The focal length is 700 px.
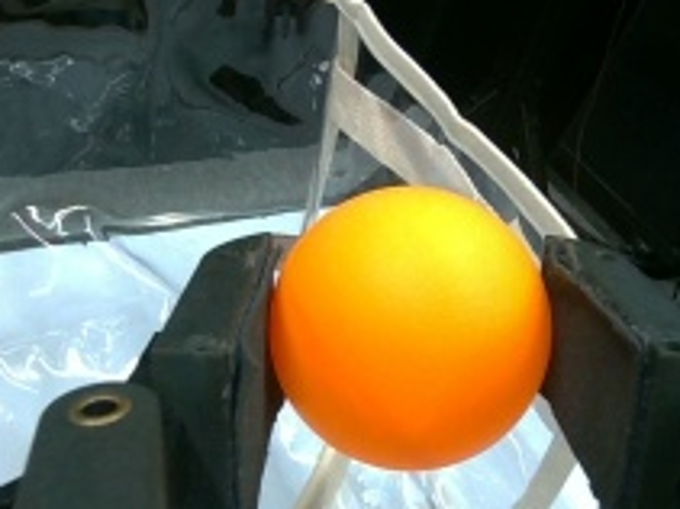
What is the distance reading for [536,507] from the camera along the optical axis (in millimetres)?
260

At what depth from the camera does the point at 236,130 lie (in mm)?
383

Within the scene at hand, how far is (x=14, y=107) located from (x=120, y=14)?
2.57 inches

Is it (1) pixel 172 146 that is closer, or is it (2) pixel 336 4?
(2) pixel 336 4

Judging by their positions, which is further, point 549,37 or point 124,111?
point 549,37

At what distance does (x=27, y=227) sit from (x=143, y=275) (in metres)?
0.081

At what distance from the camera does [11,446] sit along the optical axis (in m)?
0.342

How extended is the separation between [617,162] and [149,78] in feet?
4.401

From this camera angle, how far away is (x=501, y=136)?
1.468 metres

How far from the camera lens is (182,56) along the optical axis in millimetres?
340

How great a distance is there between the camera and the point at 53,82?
12.84 inches

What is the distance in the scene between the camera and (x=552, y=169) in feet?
5.102

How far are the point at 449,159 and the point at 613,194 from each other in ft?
4.521

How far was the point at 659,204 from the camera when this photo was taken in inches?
59.70

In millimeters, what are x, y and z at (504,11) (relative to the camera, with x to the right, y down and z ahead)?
(316, -469, 1337)

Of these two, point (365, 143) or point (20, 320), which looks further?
point (20, 320)

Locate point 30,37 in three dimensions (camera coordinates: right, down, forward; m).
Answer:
(-0.135, -0.095, 0.306)

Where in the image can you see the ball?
(410, 326)
